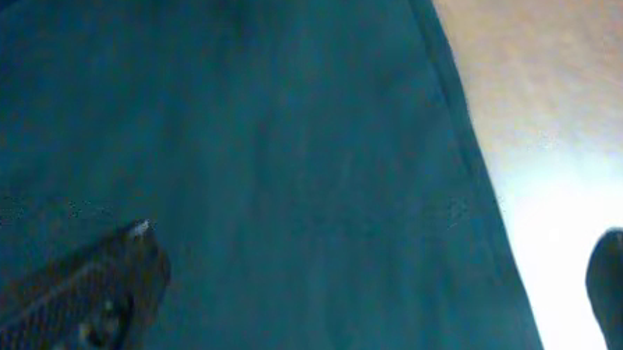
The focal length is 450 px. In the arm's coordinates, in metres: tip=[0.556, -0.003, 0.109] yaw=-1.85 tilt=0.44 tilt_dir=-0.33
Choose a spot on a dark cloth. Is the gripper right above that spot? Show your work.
Dark cloth: pixel (202, 87)
Spot straight below the gripper: (371, 210)
Error right in the image ~ -0.075 m
Error up in the image ~ 0.056 m
Image right, in the arm's axes = (cos(yaw), sin(yaw)) = (cos(-1.85), sin(-1.85)) = (-0.276, -0.961)
Image up, in the arm's axes = (-sin(yaw), cos(yaw)) = (0.961, -0.276)
Move = error right * image right + error up * image up = -0.075 * (-0.276, -0.961) + 0.056 * (0.961, -0.276) = (0.075, 0.057) m
Target = tip + move = (0.556, -0.003) + (0.075, 0.057) = (0.631, 0.054) m
Distance to move = sqrt(0.075**2 + 0.057**2) = 0.094 m
Lined up (within 0.02 m)? 0.094 >= 0.02, so no
